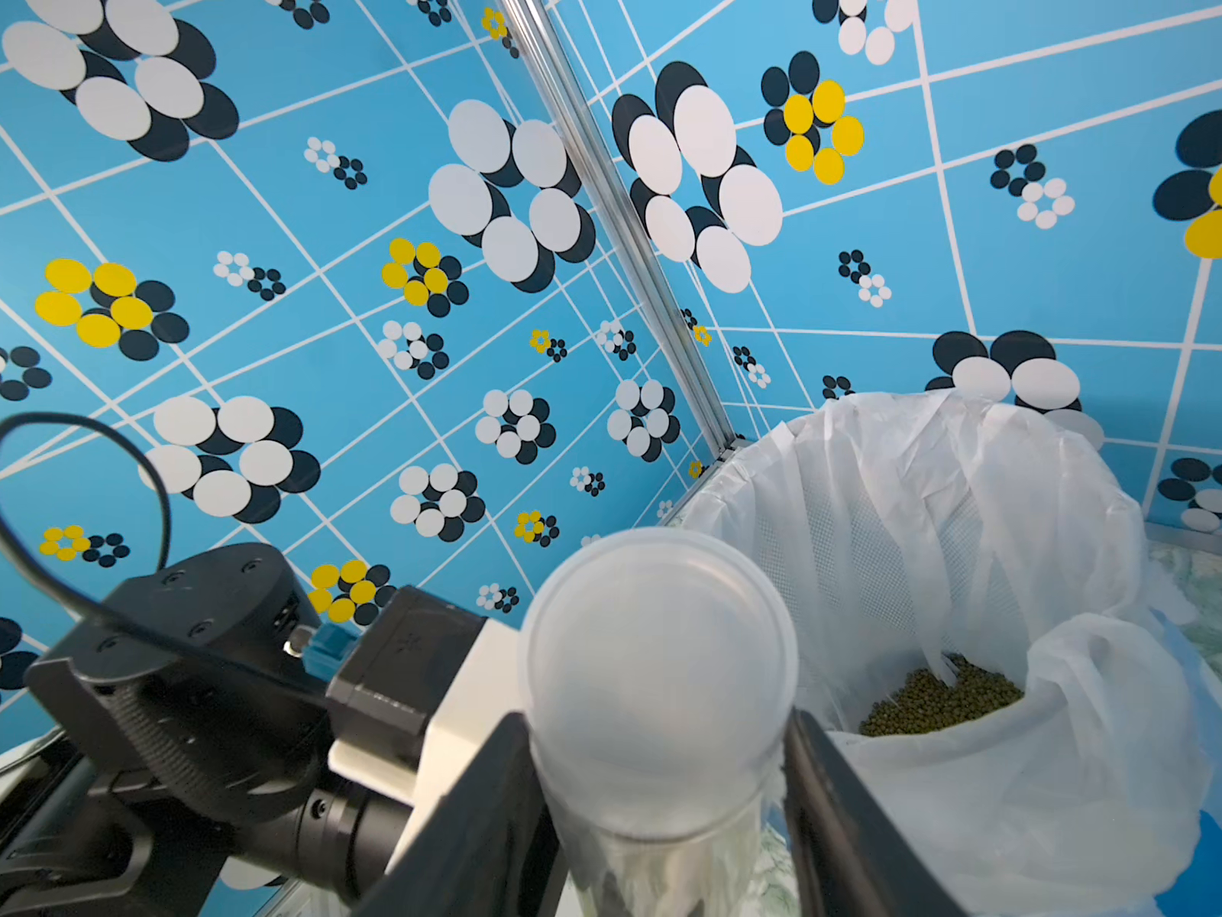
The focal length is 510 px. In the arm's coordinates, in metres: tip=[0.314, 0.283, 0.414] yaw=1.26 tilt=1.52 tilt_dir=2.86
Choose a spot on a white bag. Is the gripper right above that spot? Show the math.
White bag: pixel (937, 523)
Spot straight below the gripper: (645, 740)
Gap right in the image: about 0.135 m
Gap up in the image: about 0.246 m
Image right, in the arm's axes = (cos(yaw), sin(yaw)) = (cos(1.26), sin(1.26)) = (0.306, 0.952)
Image up, in the arm's axes = (-sin(yaw), cos(yaw)) = (-0.952, 0.306)
Move = gap right * image right + gap up * image up = 0.135 * (0.306, 0.952) + 0.246 * (-0.952, 0.306) = (-0.193, 0.204) m
Target = tip + move = (0.314, 0.283) + (-0.193, 0.204) = (0.121, 0.487) m
Distance to move = sqrt((-0.193)^2 + 0.204^2) = 0.281 m
Lined up (within 0.02 m)? 0.281 >= 0.02, so no
